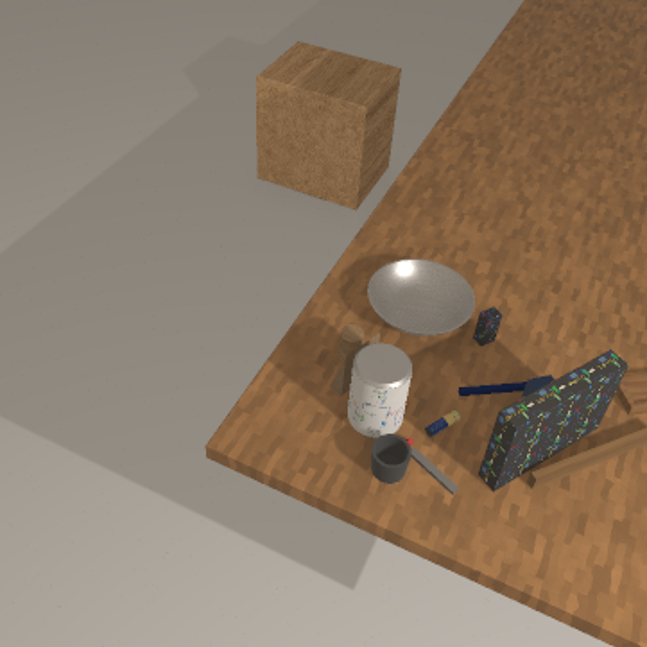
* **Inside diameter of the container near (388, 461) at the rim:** 4.1 centimeters
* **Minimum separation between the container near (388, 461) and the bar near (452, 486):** 1.3 centimeters
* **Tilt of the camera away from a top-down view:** 44°
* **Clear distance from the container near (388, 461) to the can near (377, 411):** 1.9 centimeters
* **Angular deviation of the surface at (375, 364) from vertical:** 90°
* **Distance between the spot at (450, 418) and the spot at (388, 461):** 10.7 centimeters
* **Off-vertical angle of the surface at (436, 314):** 88°
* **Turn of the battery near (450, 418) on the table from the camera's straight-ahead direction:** 52°
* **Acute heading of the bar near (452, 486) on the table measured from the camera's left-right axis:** 49°
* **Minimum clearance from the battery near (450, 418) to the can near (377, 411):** 3.1 centimeters
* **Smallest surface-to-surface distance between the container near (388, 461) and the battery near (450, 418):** 5.3 centimeters
